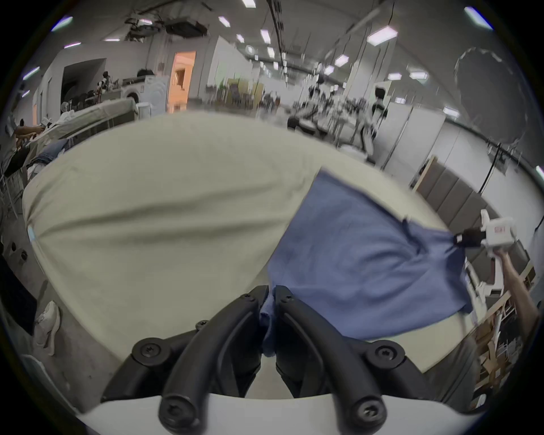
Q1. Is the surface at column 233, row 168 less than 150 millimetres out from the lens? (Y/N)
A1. N.

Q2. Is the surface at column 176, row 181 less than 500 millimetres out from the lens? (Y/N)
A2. Y.

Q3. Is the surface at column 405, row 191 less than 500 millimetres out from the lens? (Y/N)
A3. N.

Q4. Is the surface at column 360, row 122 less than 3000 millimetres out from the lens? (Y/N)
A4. Y.

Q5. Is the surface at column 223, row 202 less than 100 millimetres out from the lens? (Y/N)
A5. N.

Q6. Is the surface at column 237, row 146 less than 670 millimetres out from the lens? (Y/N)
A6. Y.

